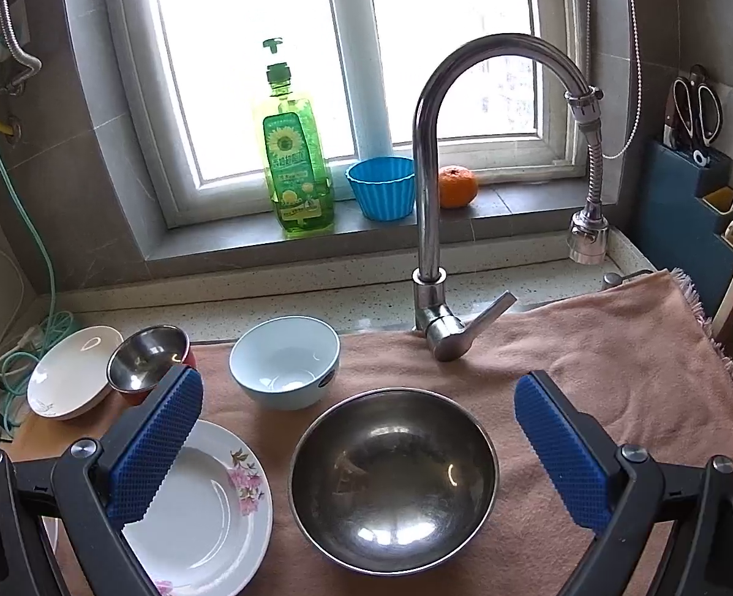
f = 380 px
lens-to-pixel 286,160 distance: 0.480 m
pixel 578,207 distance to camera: 0.520 m
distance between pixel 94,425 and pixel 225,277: 0.304 m
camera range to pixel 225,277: 0.563 m
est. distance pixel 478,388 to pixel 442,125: 0.478 m
